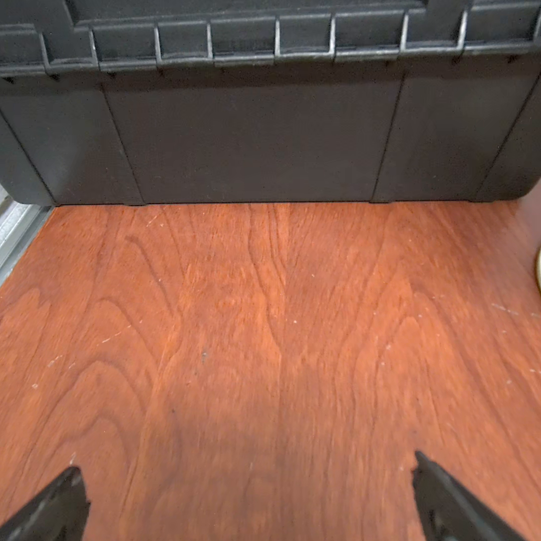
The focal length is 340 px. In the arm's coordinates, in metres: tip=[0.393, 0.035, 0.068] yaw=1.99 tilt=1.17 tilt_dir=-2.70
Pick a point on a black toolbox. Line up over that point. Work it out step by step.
Black toolbox: at (116, 89)
Where the gripper would land: (262, 513)
Error right in the picture: about -0.073 m
Error up in the picture: about 0.174 m
Picture right, in the arm's axes = (cos(yaw), sin(yaw)) = (cos(1.99), sin(1.99)) = (-0.407, 0.913)
Picture up, in the arm's axes = (-sin(yaw), cos(yaw)) = (-0.913, -0.407)
Move = error right * picture right + error up * picture up = -0.073 * (-0.407, 0.913) + 0.174 * (-0.913, -0.407) = (-0.129, -0.137) m
Goal = tip + move = (0.393, 0.035) + (-0.129, -0.137) = (0.264, -0.102) m
Length of the move = sqrt((-0.129)^2 + (-0.137)^2) = 0.188 m
Lined up to begin with (within 0.02 m)? 0.188 >= 0.02, so no
